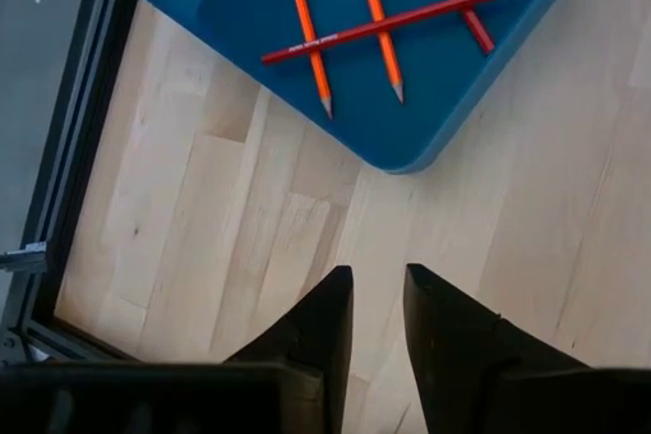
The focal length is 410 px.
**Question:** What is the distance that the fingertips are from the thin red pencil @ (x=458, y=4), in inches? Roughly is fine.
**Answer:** 9 in

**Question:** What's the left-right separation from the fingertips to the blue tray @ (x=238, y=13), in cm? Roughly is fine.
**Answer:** 9 cm to the left

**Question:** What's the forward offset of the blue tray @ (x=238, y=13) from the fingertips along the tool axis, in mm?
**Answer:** 262 mm

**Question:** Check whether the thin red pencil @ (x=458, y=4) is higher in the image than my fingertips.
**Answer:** yes

